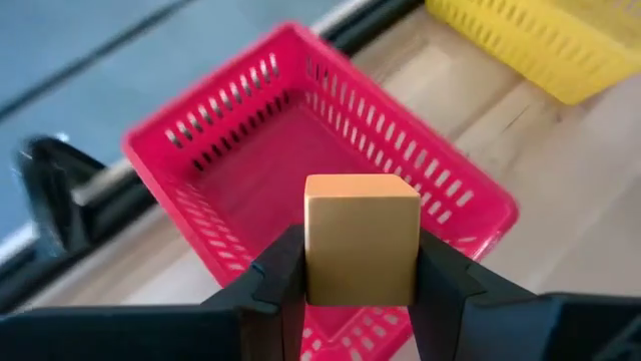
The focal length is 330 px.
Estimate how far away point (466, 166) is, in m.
0.14
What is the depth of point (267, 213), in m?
0.20
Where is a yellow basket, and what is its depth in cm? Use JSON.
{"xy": [536, 45], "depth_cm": 19.8}
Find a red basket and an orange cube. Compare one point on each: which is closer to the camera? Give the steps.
Red basket: pixel (232, 120), depth ≈ 19.4 cm
Orange cube: pixel (361, 239), depth ≈ 8.1 cm
Compare the depths: 8.1 < 19.4
Closer to the camera: orange cube
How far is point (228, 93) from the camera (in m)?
0.18
